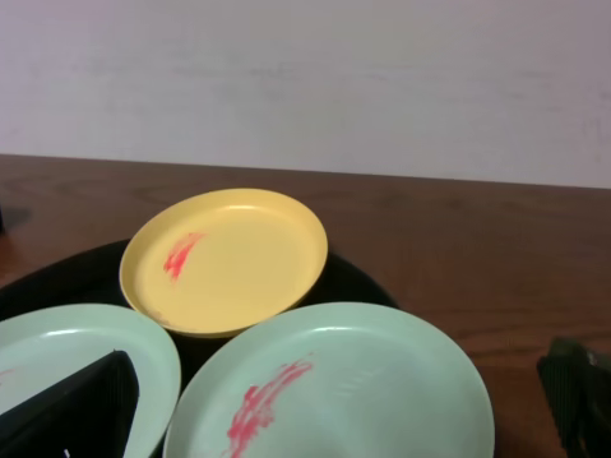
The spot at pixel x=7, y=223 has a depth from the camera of 503 millimetres.
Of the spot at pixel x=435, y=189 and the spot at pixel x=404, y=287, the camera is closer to the spot at pixel x=404, y=287.
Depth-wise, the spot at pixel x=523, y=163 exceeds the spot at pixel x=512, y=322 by 225 millimetres.
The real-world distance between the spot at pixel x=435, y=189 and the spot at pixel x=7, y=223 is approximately 538 millimetres.
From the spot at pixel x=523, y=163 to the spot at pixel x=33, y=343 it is 595 millimetres.
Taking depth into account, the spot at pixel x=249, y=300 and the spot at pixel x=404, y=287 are 144 millimetres apart.
